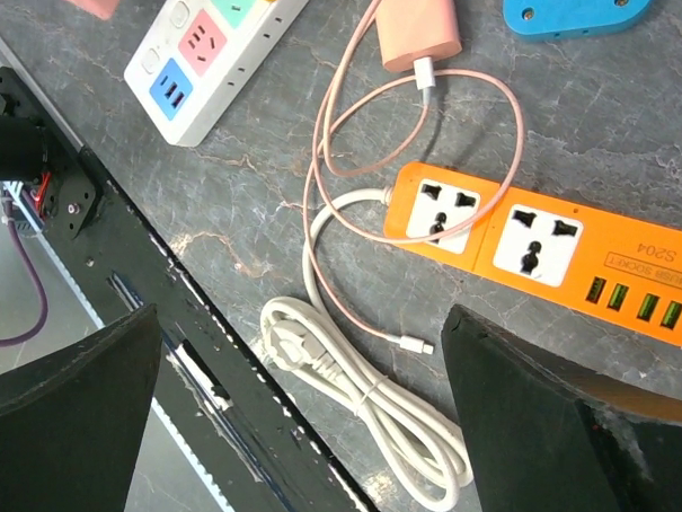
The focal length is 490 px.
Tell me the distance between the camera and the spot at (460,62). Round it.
Estimated at 28 cm.
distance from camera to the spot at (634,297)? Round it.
Approximately 23 cm.
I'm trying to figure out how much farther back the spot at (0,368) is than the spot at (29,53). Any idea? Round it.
My estimate is 10 cm.
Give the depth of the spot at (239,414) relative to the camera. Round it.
Maybe 40 cm.
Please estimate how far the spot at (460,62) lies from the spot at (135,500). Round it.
Around 49 cm, point to point.
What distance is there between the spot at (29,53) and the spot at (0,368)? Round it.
approx 37 cm
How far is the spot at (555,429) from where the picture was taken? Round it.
The spot at (555,429) sits about 8 cm away.
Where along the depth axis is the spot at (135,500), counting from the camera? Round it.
The depth is 47 cm.
